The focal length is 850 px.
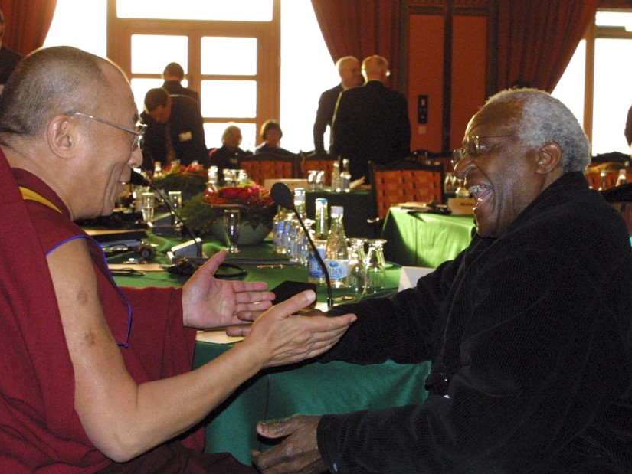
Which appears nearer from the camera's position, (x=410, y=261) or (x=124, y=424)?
(x=124, y=424)

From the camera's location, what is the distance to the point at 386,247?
5.18 m

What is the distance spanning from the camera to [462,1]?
34.6 feet

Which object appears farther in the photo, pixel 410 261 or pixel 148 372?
pixel 410 261

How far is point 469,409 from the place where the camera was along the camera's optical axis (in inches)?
53.0

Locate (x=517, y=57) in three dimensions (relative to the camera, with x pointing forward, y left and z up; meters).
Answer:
(10.66, -2.54, 2.26)

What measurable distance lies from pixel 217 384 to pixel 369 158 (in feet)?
19.1

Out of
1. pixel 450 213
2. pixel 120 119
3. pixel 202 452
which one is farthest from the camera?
pixel 450 213

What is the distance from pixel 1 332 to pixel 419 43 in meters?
9.82

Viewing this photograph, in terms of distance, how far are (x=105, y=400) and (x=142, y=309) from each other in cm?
54

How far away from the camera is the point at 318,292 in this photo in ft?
8.10

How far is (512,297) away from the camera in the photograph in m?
1.37

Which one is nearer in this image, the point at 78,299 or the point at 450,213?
the point at 78,299

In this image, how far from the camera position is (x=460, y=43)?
34.9 feet

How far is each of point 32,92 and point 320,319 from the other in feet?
2.07

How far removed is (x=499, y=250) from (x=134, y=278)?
1458 millimetres

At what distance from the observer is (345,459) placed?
146 centimetres

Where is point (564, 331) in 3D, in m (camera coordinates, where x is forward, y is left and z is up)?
(1.33, -0.39, -0.15)

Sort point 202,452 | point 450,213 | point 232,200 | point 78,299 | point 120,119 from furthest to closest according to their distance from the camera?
point 450,213
point 232,200
point 202,452
point 120,119
point 78,299

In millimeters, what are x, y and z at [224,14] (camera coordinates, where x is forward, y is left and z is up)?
(10465, 1130, 2742)

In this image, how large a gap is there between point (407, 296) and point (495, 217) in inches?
13.4

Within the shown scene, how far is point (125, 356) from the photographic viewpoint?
1.46 m

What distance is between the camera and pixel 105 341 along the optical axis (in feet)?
4.18
